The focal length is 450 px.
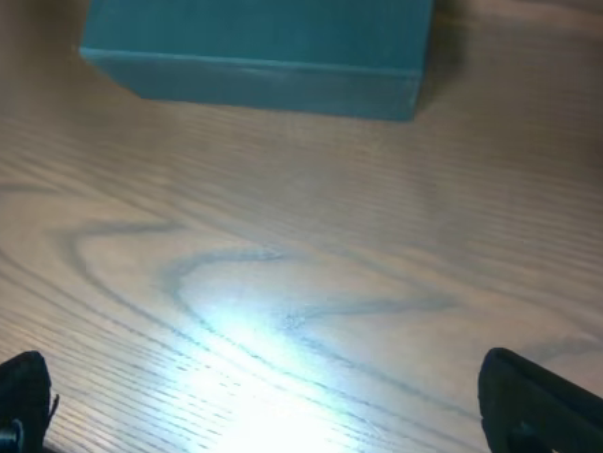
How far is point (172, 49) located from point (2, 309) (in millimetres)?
268

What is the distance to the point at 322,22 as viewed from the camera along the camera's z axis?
0.770ft

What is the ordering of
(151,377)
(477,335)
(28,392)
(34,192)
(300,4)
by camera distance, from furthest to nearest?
1. (34,192)
2. (151,377)
3. (477,335)
4. (300,4)
5. (28,392)

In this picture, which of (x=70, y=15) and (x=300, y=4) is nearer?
(x=300, y=4)

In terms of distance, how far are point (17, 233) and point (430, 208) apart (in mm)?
328

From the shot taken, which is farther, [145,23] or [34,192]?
[34,192]

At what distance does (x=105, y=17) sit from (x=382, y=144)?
19.4cm

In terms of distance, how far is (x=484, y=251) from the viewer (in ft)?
0.97

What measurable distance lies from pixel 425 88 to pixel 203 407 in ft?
0.90

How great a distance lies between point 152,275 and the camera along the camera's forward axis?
0.33 metres

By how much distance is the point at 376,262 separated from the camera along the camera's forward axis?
0.30 meters

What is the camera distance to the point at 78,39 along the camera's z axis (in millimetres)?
351

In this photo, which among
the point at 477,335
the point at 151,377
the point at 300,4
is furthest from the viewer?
the point at 151,377

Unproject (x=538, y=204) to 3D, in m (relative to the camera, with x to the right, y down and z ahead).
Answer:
(0.147, -0.014, 0.291)

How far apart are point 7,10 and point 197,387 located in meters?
0.36

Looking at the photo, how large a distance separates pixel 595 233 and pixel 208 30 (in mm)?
260

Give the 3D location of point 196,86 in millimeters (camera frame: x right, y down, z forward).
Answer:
(-71, -94, 292)

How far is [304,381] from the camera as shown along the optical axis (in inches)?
12.12

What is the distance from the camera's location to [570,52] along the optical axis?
0.29 metres

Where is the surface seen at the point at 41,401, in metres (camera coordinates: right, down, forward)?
(-0.055, 0.037, 0.089)

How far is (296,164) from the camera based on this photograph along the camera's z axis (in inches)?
12.48

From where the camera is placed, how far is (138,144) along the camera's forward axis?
1.106ft

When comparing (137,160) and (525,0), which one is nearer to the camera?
(525,0)
